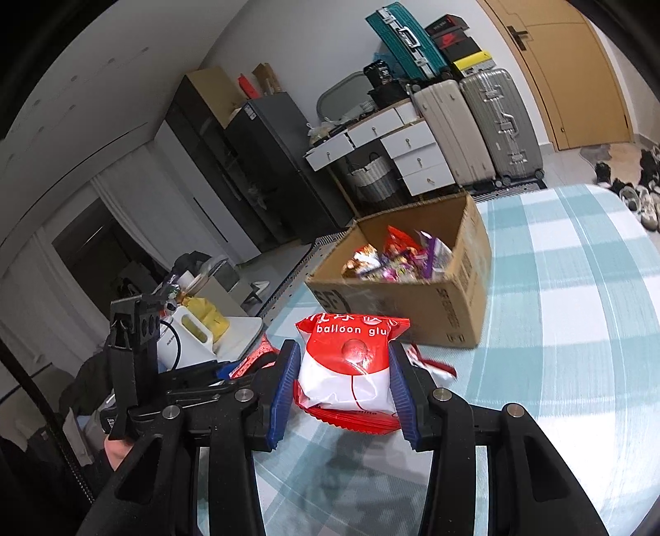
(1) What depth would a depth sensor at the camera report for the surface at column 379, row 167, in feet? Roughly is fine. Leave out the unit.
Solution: 7
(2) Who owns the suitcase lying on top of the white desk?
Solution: Can't tell from the photo.
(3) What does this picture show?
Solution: A gripper holds a red and white snack bag above a checked tablecloth, with an open cardboard box of packets behind it and suitcases, drawers and shoes in the room.
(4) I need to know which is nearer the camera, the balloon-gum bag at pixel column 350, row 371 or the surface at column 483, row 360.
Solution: balloon-gum bag at pixel column 350, row 371
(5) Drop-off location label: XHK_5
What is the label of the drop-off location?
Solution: XHK_5
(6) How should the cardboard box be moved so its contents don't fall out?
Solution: Keep it upright and level.
